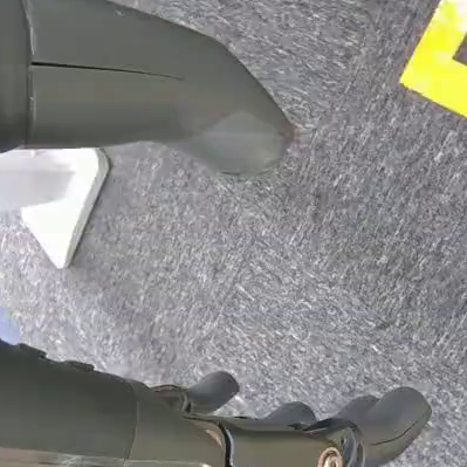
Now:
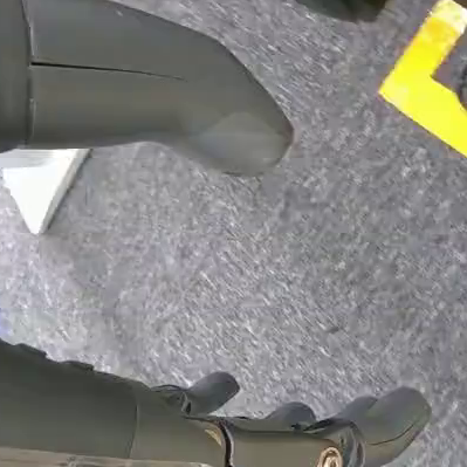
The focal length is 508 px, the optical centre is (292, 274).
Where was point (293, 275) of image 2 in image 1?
[333, 276]
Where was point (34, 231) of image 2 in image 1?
[59, 265]
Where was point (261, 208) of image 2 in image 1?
[291, 213]
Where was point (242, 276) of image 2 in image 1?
[281, 284]
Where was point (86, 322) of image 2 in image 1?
[123, 350]
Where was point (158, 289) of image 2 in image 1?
[194, 308]
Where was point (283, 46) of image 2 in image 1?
[294, 48]
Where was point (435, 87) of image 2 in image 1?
[459, 68]
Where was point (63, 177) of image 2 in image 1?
[82, 208]
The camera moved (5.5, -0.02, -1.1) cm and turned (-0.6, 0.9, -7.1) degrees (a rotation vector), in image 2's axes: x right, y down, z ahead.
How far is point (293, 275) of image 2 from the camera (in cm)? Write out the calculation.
Match in image 1: (333, 276)
Lens distortion: small
Without the rotation = (333, 276) rotated by (0.6, -0.9, 7.1) degrees = (325, 275)
Parallax in x = 325 - 293 = 32 px
Pixels from centre = 325 - 292 = 33 px
Depth = (focal length · move right - pixels from centre · move ahead) / parallax = (508 · 5.5 - 33 · (-1.1)) / 32 = (2794 - (-36.3)) / 32 = 2830.3 / 32 = 88.4 cm
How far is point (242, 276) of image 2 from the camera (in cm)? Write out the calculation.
Match in image 1: (281, 284)
Lens distortion: small
Without the rotation = (281, 284) rotated by (0.6, -0.9, 7.1) degrees = (272, 277)
Parallax in x = 272 - 242 = 30 px
Pixels from centre = 272 - 292 = -20 px
Depth = (focal length · move right - pixels from centre · move ahead) / parallax = (508 · 5.5 - (-20) · (-1.1)) / 30 = (2794 - 22) / 30 = 2772 / 30 = 92.4 cm
